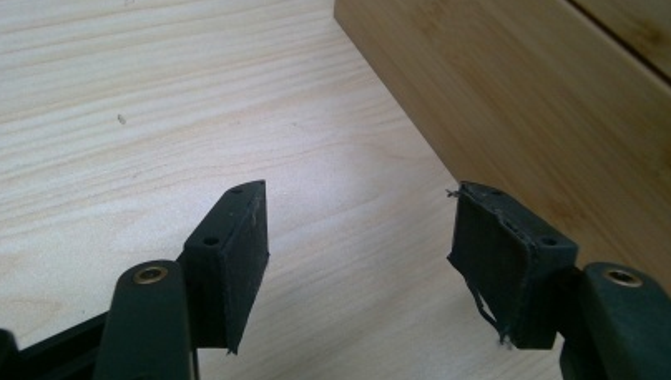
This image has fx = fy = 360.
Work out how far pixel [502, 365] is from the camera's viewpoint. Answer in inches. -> 4.5 inches
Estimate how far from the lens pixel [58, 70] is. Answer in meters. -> 0.152 meters
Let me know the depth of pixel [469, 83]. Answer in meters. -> 0.122 meters
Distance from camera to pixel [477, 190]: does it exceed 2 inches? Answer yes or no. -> yes
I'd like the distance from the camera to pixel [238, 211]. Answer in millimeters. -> 81 millimeters
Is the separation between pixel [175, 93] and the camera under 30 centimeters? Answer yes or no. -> yes
